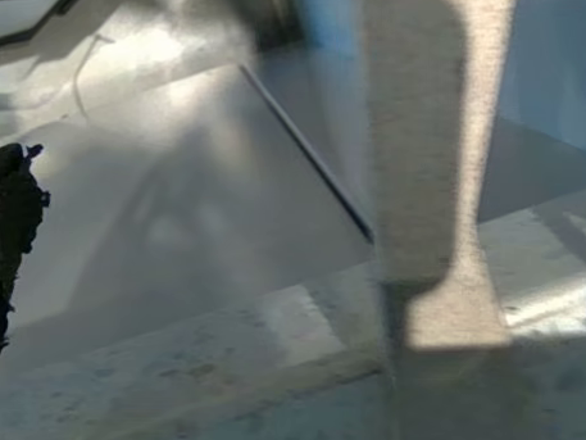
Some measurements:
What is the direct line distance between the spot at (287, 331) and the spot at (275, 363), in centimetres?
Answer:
0.9 centimeters
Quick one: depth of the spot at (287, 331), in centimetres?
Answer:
14.9 centimeters
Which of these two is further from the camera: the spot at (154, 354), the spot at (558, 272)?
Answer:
the spot at (154, 354)
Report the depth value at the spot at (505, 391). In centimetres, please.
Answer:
13.4 centimeters
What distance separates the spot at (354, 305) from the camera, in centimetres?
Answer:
14.9 centimeters
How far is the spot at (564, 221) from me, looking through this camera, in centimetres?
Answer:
14.8 centimeters
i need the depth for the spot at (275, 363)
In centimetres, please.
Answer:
14.1 centimeters
